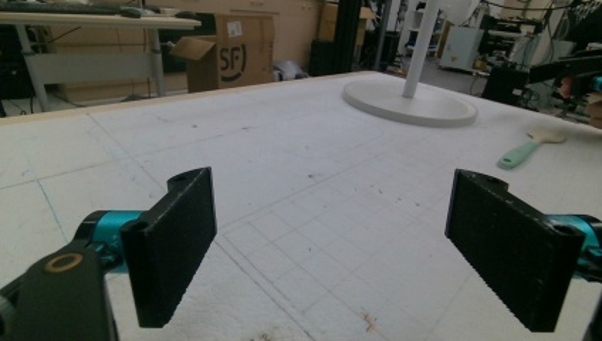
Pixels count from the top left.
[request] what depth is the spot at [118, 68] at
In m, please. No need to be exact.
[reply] 1.7 m.
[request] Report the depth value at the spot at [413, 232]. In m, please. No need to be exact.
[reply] 0.2 m.
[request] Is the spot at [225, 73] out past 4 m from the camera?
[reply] No.
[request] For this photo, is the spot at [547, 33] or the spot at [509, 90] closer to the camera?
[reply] The spot at [509, 90].
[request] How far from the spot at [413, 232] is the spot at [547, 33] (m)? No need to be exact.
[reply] 4.0 m.
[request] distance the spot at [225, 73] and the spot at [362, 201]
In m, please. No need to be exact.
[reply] 1.8 m.
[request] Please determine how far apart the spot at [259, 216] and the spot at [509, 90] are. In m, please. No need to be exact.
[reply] 2.9 m.
